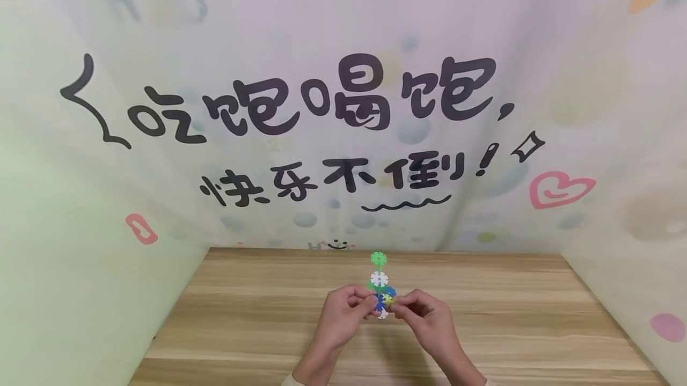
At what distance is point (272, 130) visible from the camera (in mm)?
462

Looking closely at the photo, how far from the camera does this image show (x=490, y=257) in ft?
2.343

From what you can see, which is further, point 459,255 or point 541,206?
point 459,255

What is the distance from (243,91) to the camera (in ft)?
1.334

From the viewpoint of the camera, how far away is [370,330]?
1.825 feet

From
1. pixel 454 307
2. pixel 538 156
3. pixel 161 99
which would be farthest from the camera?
pixel 454 307

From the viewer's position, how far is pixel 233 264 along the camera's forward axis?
0.708 m

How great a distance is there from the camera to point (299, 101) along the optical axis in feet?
1.420

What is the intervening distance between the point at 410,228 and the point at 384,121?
33.3cm

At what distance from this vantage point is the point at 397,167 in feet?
1.686

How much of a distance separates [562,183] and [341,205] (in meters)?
0.488

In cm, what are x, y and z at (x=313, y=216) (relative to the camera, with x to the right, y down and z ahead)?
(-7.8, 6.6, 64.2)

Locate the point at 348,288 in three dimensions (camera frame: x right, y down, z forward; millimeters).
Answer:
(7, 189, 459)

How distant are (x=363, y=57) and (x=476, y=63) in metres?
0.165

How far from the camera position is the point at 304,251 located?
0.744 meters

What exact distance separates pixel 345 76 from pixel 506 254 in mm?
680

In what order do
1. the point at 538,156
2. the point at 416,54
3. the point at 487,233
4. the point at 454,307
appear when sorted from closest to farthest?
the point at 416,54 → the point at 538,156 → the point at 454,307 → the point at 487,233

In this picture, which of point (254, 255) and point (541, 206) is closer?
point (541, 206)

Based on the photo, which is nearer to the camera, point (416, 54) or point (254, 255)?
point (416, 54)

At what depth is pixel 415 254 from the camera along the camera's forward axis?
28.85 inches

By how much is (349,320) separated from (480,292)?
15.85 inches

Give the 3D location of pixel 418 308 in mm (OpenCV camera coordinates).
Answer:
(132, 226, 455)

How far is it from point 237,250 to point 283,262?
0.149 meters
